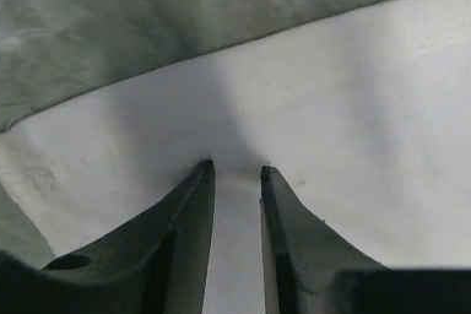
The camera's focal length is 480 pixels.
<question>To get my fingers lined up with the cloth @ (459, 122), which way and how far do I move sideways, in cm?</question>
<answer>Right 8 centimeters.</answer>
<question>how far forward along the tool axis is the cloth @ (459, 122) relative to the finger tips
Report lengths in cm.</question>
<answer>3 centimeters.</answer>
